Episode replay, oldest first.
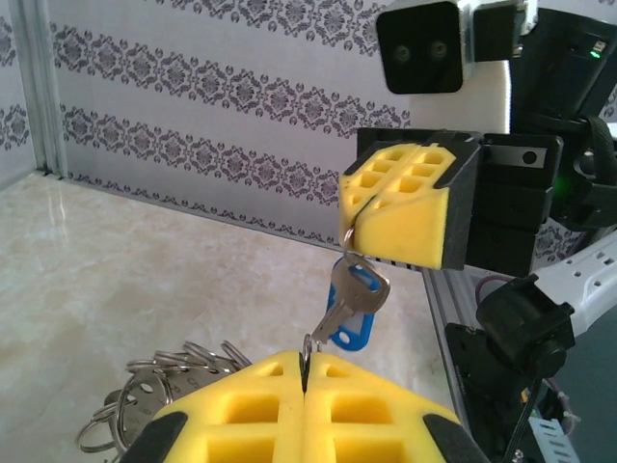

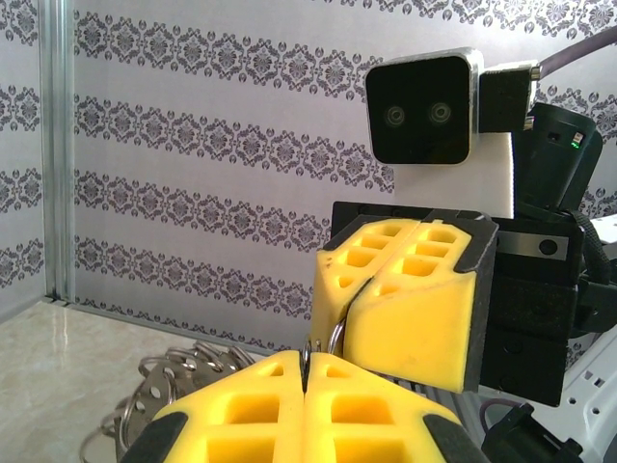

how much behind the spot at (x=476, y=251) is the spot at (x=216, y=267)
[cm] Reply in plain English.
Roughly 60.5 cm.

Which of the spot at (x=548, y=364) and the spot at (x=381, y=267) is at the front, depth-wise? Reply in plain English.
The spot at (x=381, y=267) is nearer the lens.

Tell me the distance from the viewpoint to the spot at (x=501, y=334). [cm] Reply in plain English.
That's 14.7 cm.

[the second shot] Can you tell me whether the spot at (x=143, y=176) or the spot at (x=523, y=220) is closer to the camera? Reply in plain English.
The spot at (x=523, y=220) is closer.

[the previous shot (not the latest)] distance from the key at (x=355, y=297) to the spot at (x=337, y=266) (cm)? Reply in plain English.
My estimate is 1.5 cm.

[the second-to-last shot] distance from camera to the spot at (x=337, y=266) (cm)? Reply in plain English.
Estimated at 16.0 cm.

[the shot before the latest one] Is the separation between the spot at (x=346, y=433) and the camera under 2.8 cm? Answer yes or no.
no

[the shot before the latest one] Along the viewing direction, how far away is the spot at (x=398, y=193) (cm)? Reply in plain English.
The camera is 15.4 cm from the spot at (x=398, y=193).

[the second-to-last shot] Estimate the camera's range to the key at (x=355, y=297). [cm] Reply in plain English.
Roughly 15.7 cm from the viewpoint.

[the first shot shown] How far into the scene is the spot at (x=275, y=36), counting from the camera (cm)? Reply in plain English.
Maybe 58.3 cm.

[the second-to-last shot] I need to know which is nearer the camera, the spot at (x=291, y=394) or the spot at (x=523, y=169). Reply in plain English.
The spot at (x=291, y=394) is closer to the camera.

